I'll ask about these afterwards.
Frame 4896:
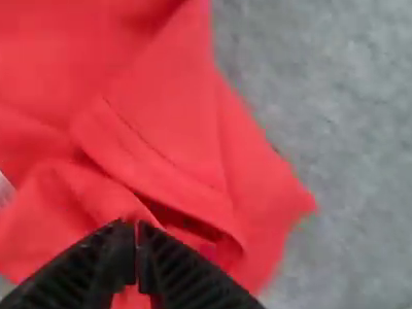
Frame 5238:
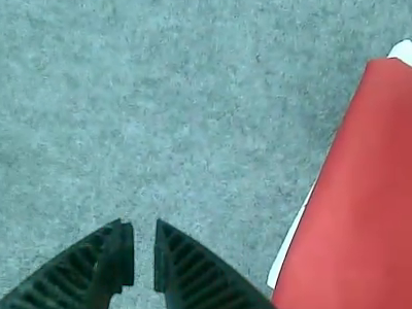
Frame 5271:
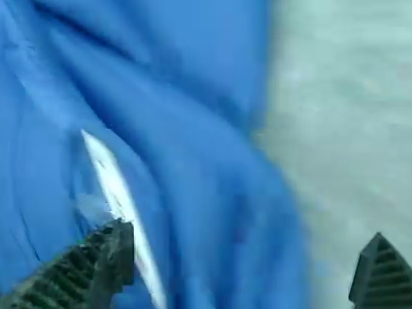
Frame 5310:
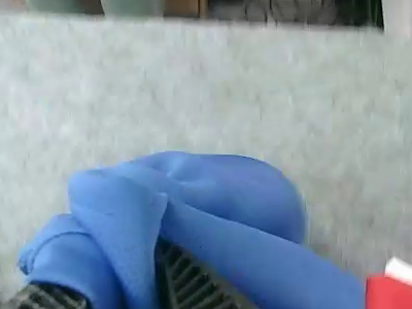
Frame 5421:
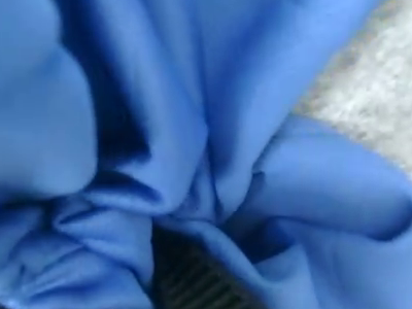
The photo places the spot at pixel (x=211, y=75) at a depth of 0.101 meters.
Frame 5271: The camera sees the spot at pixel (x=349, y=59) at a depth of 0.184 meters.
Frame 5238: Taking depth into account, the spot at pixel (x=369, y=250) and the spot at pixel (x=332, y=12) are 0.122 meters apart.
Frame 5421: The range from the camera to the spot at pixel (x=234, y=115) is 0.100 meters.
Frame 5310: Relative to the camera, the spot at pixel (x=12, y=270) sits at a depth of 0.327 meters.
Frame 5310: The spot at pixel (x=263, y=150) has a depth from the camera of 0.352 meters.
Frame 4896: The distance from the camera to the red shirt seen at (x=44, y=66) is 0.170 meters.
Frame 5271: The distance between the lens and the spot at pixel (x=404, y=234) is 0.197 meters.
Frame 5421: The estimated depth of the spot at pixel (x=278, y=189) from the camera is 0.110 meters.
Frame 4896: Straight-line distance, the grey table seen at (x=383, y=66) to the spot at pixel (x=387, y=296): 0.117 meters.
